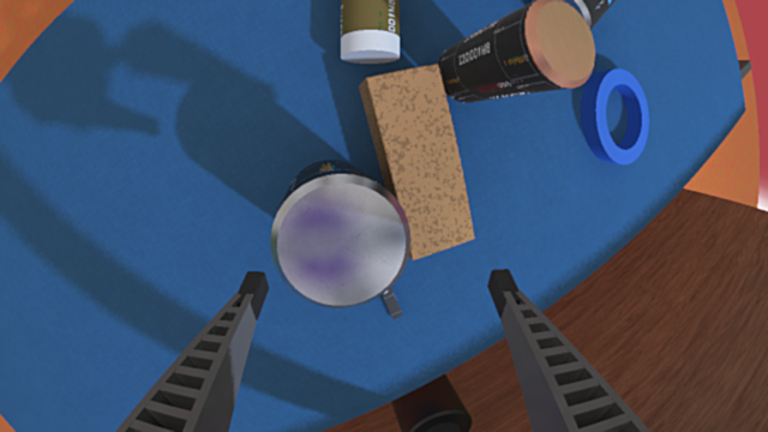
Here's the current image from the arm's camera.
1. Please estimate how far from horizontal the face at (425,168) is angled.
0°
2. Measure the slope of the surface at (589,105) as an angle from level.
89°
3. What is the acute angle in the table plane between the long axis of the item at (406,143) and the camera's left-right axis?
75°
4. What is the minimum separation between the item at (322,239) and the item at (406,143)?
11 mm
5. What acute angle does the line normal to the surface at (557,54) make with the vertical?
0°
